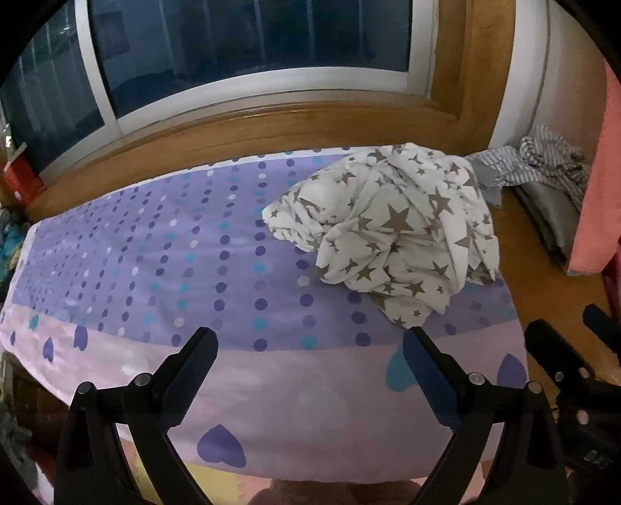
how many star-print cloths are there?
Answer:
there's one star-print cloth.
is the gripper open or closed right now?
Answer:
it looks open
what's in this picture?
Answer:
a crumpled white cloth with stars lies on a purple and pink patterned sheet beside a window, with black robot grippers in the foreground.
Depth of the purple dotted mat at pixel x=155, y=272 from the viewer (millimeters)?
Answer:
~243 mm
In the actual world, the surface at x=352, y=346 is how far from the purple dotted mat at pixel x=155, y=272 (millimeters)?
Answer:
~234 mm
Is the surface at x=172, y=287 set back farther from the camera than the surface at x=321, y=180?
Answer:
yes
